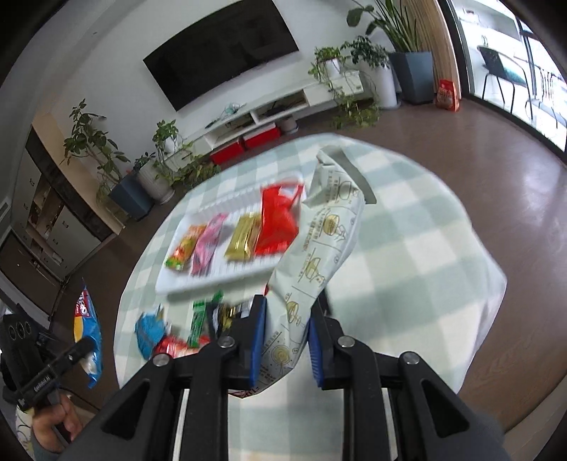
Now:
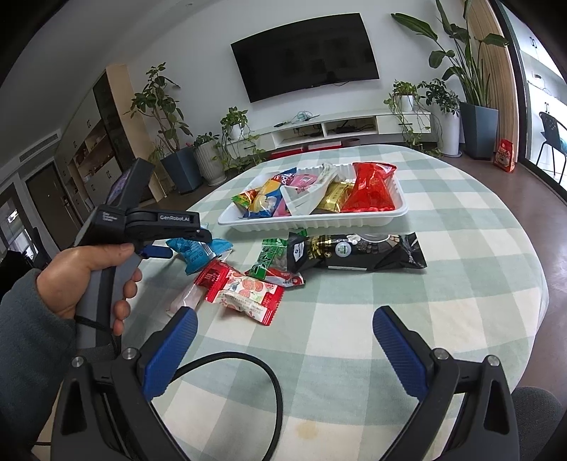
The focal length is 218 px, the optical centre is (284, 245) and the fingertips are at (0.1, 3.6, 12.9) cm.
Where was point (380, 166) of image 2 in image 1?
[284, 192]
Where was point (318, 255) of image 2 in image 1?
[227, 327]
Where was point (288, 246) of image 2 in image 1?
[208, 314]
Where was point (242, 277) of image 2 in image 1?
[183, 350]
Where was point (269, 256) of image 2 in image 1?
[199, 323]
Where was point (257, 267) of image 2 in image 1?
[191, 339]
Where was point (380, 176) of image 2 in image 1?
[284, 206]
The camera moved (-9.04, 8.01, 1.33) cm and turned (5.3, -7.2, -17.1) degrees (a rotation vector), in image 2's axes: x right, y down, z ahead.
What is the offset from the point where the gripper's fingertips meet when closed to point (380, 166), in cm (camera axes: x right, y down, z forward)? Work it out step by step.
In image 1: (284, 192)
Lens distortion: too large to triangulate
Depth by eye ≈ 29.1 cm
Right of the camera ≈ 14.6 cm
Down from the camera ≈ -12.0 cm
From the fingertips = (right, down, depth) − fingertips = (14.6, -12.0, 29.1) − (0.1, 3.6, 12.9) = (14.5, -15.6, 16.2) cm
Between the fingers? no
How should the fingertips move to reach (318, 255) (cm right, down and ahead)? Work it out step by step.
In image 1: (227, 327)
Lens distortion: small
With the camera's turn undone = (227, 327) rotated by (-5.3, 7.2, 17.1) degrees = (229, 331)
Disparity in x = 229 − 318 = -89 px
Pixels from centre = 229 − 284 = -55 px
Depth = (focal length × move right − pixels from centre × move ahead) / disparity = (218 × (-9.04) − (-55) × 1.33) / (-89) = (-1970.72 − (-73.15)) / (-89) = -1897.57 / (-89) = 21.3 cm
Right of the camera = (x − centre x) × depth / focal length = (318 − 284) × 21.3 / 218 = 3.3 cm
Down from the camera = (y − centre y) × depth / focal length = (255 − 245) × 21.3 / 218 = 1.0 cm
From the fingertips = (right, down, depth) − fingertips = (3.3, 1.0, 21.3) − (0.1, 3.6, 12.9) = (3.2, -2.6, 8.4) cm
Between the fingers? no
